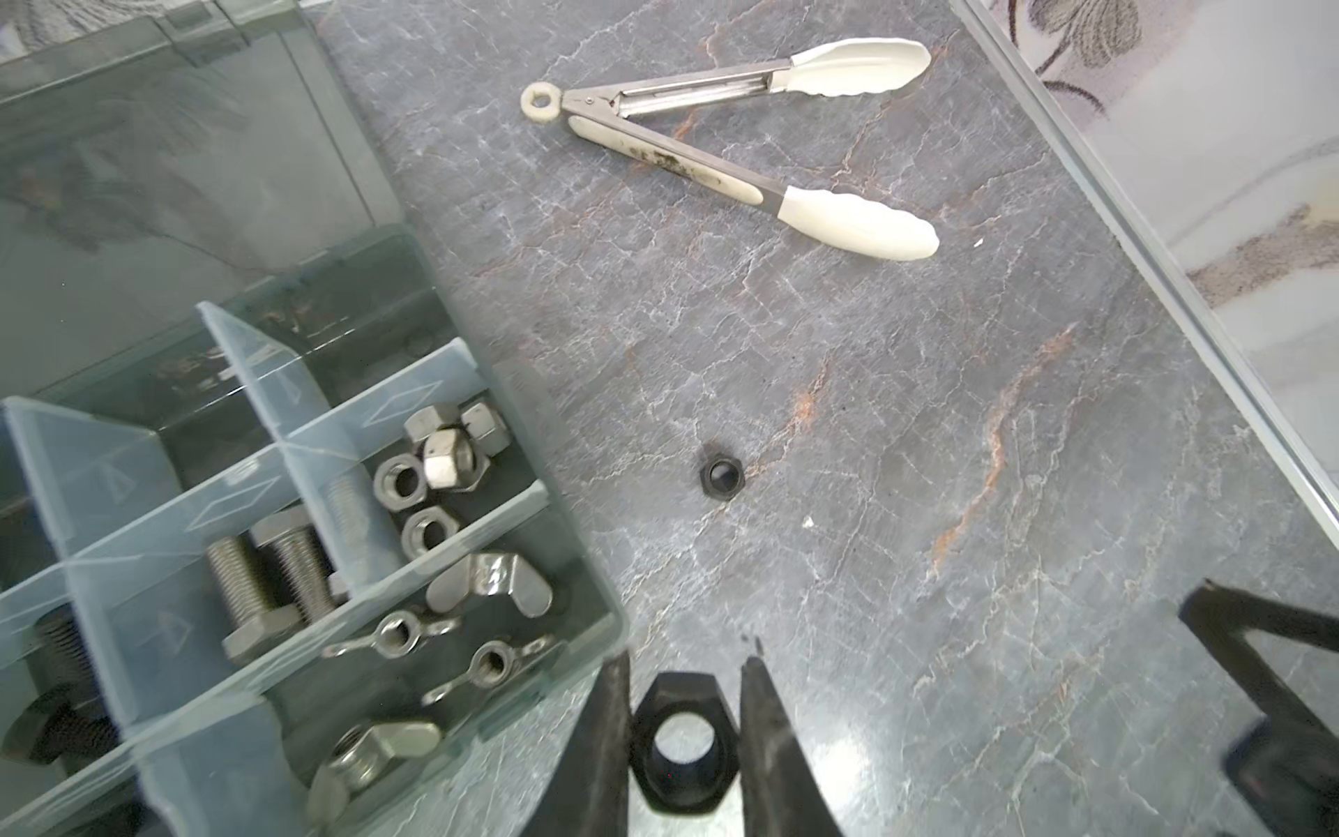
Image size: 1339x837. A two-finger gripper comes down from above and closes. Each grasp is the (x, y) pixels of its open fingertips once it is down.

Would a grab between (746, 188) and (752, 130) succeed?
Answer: No

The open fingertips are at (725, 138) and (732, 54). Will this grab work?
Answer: Yes

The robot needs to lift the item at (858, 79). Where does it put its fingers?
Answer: [[733, 235], [744, 162]]

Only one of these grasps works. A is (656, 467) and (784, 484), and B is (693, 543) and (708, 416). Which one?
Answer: A

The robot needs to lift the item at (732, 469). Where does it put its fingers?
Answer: [[698, 439], [744, 518]]

